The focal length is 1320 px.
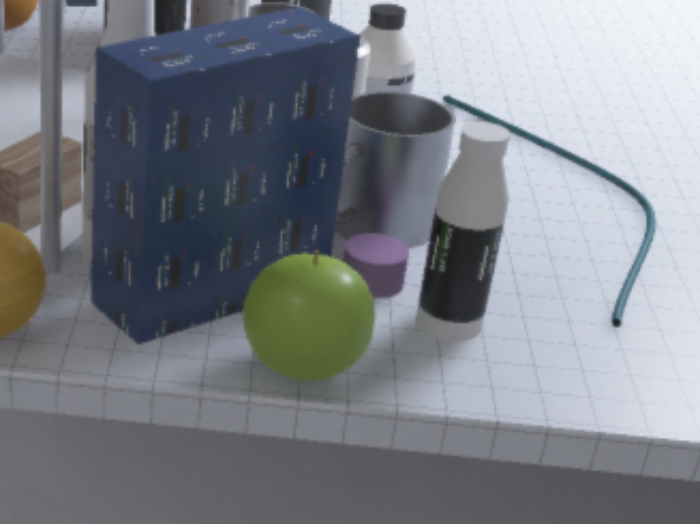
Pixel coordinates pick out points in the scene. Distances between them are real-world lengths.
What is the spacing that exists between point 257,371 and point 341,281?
0.09 meters

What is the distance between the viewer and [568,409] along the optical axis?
876 millimetres

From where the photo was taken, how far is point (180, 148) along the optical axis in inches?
32.51

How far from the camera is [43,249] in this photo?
938 mm

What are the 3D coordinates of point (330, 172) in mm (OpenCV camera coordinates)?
(-14, -62, 926)

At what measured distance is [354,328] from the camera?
0.83 m

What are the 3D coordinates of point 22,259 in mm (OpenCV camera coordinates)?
(-209, -2, 834)

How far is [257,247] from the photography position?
0.91 metres

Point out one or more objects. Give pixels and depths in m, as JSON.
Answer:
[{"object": "bottle", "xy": [465, 236], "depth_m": 0.891}, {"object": "box", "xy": [215, 163], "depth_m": 0.851}, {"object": "mug", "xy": [394, 165], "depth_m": 1.000}]

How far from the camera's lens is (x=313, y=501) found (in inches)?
73.10

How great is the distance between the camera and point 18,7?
52.14 inches

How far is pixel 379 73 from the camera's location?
1.14 meters
